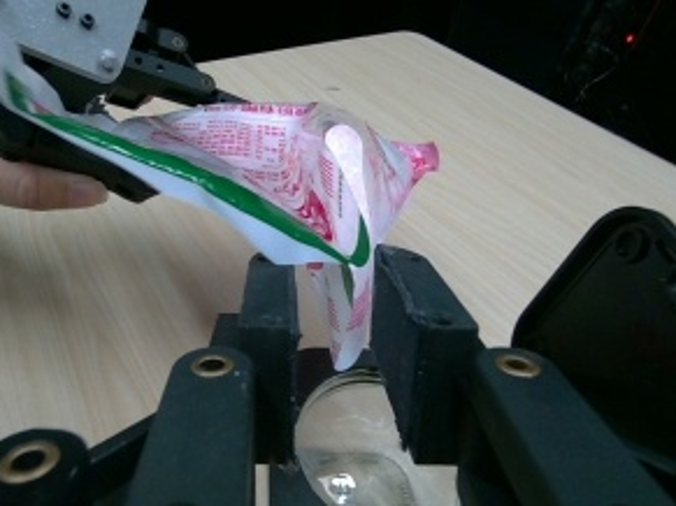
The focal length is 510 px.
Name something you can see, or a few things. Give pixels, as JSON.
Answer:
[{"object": "clear glass vessel", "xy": [356, 465]}, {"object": "bag", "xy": [263, 152]}]

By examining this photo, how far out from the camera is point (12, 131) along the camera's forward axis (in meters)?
0.181

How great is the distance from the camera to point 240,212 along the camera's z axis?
0.364 ft

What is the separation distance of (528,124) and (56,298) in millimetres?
471

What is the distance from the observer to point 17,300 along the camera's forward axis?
27.9 centimetres

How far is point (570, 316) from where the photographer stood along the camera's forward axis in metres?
0.165

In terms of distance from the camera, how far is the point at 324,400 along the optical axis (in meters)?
0.200

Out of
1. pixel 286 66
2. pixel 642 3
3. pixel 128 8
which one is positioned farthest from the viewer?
pixel 642 3

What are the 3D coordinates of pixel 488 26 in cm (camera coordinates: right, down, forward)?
(43.9, -66.6, 153.0)

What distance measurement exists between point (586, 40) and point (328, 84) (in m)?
1.569

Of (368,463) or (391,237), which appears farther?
(391,237)

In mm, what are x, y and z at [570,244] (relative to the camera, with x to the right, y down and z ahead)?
(174, -6, 398)

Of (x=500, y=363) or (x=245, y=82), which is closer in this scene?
(x=500, y=363)

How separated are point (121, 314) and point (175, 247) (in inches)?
2.52

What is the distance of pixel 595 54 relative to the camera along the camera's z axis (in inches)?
71.89

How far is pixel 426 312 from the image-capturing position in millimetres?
81

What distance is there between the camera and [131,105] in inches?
9.76

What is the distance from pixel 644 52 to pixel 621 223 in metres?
2.010
